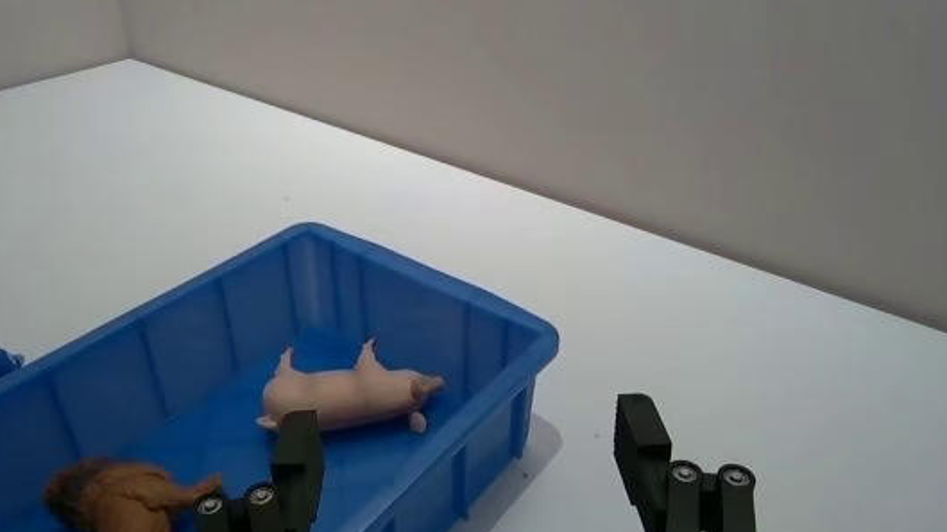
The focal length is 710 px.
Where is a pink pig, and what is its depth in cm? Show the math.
Location: (366, 394)
Edges: (268, 383), (440, 387)
Size in the image = sqrt((440 - 268)**2 + (387 - 383)**2) = 172 px
True size ~ 9.0 cm
Depth = focal length * true size / size in the image = 710 * 9.0 / 172 = 37.2 cm
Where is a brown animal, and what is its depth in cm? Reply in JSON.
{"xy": [122, 502], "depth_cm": 29.6}
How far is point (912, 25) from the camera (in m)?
0.40
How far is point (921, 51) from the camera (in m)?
0.40
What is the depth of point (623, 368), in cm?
42.1
